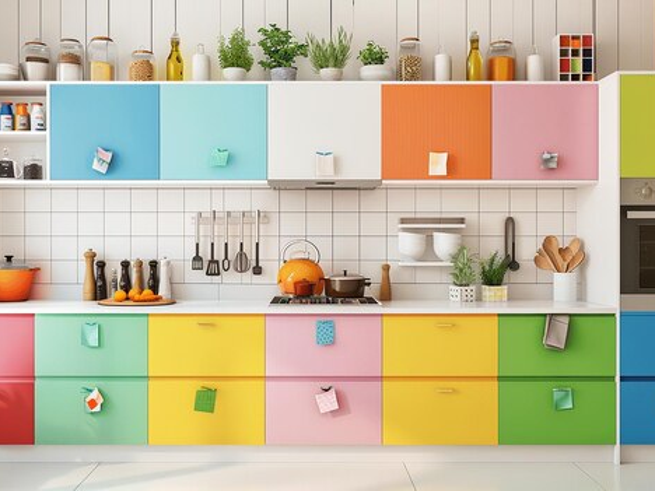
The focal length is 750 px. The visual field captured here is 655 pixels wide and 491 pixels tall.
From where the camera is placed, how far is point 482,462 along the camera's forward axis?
3782mm

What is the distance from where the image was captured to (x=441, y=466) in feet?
12.2

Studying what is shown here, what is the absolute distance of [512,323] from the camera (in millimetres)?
3726

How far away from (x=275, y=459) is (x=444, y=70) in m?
2.23

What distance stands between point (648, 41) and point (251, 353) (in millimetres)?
2841

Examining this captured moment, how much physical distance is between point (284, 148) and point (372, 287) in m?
0.96

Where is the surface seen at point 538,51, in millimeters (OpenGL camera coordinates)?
(1200, 1109, -4280)

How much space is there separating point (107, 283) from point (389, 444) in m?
1.82

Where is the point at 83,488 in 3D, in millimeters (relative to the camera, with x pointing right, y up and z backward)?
(-1100, -1097, -3371)

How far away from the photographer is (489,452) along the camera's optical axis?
3.79 metres

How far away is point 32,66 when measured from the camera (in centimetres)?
405

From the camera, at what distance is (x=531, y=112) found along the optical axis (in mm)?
3942

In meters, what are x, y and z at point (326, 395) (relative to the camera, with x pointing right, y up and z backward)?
(0.00, -0.74, -3.69)

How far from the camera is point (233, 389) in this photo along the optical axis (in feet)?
12.2

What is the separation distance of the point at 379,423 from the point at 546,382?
852 mm

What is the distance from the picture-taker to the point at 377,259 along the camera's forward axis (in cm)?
431

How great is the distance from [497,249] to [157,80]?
7.04ft

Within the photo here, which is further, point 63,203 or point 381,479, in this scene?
point 63,203

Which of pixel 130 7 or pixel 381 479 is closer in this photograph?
pixel 381 479

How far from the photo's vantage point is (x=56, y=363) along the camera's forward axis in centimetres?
372
